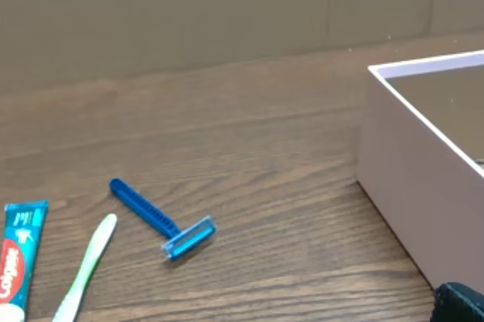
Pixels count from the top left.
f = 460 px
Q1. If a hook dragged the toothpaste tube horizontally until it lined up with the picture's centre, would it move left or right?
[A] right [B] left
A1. A

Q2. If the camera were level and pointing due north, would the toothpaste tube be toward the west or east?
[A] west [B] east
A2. A

